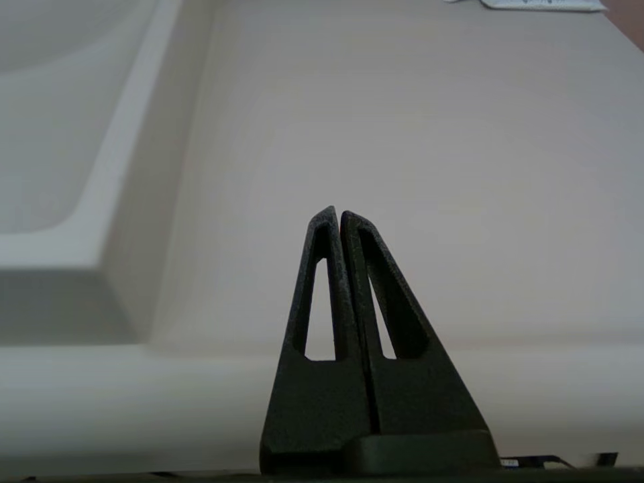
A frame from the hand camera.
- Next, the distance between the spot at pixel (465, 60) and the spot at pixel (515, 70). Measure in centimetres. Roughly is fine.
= 4
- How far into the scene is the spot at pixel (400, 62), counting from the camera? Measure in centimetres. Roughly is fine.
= 38
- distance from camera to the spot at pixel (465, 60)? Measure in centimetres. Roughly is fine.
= 38
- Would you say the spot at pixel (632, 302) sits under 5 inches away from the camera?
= Nope
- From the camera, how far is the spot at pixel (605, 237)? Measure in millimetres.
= 267
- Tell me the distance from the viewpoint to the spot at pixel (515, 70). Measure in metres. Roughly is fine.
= 0.38
